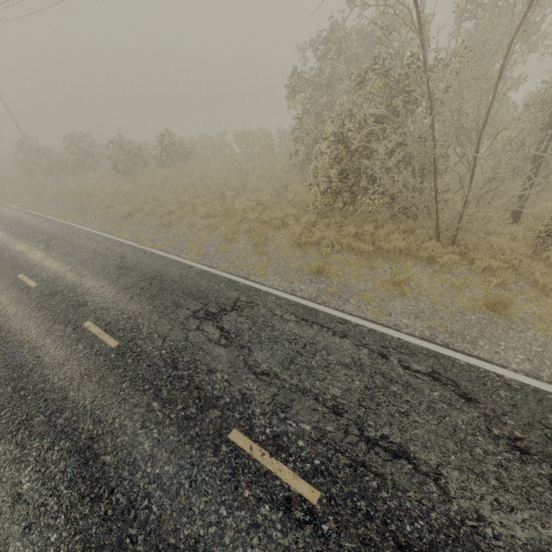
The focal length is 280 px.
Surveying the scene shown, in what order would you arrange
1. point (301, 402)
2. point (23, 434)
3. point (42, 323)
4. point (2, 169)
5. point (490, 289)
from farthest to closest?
1. point (2, 169)
2. point (42, 323)
3. point (490, 289)
4. point (23, 434)
5. point (301, 402)

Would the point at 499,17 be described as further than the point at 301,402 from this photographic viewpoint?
Yes

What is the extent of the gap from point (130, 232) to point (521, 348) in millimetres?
14955

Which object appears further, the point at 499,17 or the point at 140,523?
the point at 499,17

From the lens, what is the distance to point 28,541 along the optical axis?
4215 mm

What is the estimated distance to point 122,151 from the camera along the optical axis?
22391 mm

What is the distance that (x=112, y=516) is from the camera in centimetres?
427

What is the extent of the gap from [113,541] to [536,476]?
20.2 ft

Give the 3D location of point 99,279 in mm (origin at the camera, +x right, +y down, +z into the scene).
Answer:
(-6326, 139, 9898)

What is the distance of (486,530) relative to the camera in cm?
353

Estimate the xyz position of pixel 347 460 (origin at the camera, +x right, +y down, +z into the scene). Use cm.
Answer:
(112, 291, 436)

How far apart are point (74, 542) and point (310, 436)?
151 inches

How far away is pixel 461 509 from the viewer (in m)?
3.72

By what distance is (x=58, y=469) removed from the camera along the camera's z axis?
495cm

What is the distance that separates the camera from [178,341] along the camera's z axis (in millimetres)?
6914

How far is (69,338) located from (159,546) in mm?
5909

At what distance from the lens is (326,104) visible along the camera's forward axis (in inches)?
508

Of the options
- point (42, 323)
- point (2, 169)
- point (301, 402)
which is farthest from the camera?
point (2, 169)

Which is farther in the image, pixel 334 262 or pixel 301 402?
pixel 334 262

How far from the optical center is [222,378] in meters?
5.89

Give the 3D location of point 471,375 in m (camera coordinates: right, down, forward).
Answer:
(3.70, 1.89, 5.23)
